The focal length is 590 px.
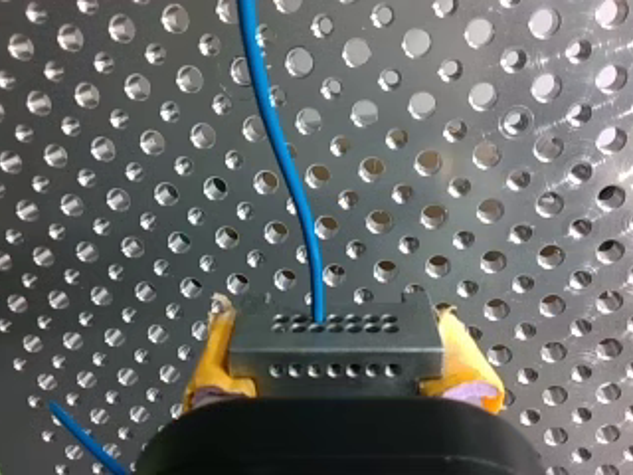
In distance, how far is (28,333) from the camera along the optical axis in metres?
0.27

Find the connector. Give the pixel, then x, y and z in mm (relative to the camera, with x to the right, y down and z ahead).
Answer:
(335, 343), at (4, 21, 119)

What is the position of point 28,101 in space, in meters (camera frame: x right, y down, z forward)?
(-0.108, -0.051, 0.227)

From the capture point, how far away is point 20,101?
22.8cm

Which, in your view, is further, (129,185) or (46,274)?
(46,274)

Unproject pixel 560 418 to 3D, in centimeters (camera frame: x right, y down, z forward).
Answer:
(10.0, 7.4, 24.0)

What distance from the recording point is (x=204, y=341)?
0.831 feet

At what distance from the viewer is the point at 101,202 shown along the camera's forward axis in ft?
0.78

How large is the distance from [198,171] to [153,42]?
4.7 centimetres

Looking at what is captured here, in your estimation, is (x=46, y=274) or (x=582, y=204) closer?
(x=582, y=204)

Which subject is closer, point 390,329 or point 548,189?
point 390,329

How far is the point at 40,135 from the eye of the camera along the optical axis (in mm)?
231

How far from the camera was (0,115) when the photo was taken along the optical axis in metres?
0.23

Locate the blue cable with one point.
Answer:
(285, 149)

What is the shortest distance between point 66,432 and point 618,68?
276 mm

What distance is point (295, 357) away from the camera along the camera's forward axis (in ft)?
0.39

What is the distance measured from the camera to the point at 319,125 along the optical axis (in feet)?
0.70

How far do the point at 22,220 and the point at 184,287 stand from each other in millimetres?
71

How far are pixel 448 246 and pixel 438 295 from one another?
21 millimetres
